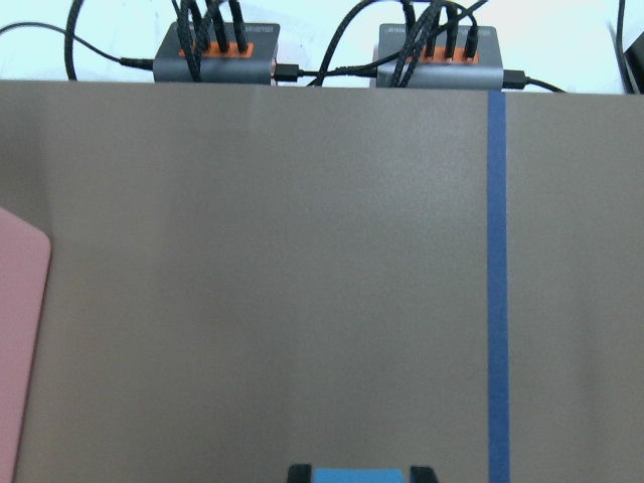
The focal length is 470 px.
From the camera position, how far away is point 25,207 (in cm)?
26.3

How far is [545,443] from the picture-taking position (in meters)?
0.22

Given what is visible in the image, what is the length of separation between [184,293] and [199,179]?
0.211 feet

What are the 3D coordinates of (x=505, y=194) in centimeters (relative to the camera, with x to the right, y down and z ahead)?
(9.9, -2.5, 25.2)

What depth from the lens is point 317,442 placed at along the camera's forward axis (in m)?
0.23

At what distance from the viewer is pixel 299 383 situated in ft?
0.77

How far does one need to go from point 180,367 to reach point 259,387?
0.04m

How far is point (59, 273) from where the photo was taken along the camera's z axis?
0.830ft

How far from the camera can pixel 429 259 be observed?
246 mm

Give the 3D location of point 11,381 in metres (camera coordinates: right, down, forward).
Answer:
(-0.150, 0.068, 0.222)

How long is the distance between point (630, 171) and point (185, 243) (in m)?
0.24

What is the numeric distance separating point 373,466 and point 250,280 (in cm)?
11.0

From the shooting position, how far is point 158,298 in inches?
9.74

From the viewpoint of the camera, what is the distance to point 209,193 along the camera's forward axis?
10.25 inches

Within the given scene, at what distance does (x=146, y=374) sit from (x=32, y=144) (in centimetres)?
15.3

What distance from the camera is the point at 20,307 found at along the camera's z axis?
8.93 inches

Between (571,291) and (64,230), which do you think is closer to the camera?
(571,291)

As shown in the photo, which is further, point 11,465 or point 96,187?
point 96,187

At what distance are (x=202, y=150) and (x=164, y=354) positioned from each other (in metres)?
0.12

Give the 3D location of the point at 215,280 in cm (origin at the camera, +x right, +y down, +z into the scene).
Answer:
(-5.7, 2.1, 24.8)
